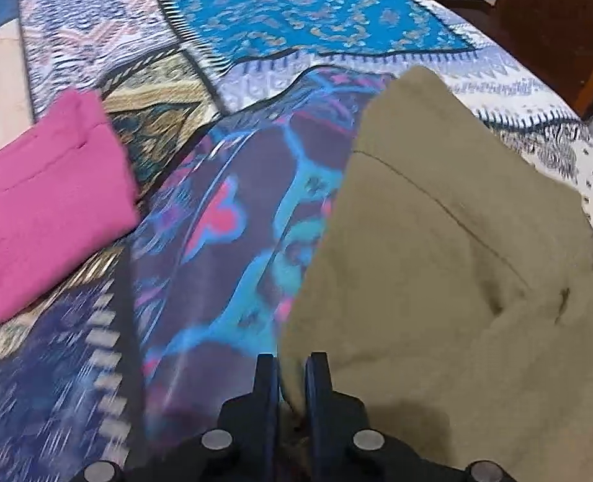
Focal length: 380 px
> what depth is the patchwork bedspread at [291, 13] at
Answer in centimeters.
32.0 centimetres
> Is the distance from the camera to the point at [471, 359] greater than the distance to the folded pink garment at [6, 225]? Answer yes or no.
No
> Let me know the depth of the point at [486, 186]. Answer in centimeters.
16.1 centimetres
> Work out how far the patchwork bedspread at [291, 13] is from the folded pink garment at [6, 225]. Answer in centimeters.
30.9 centimetres
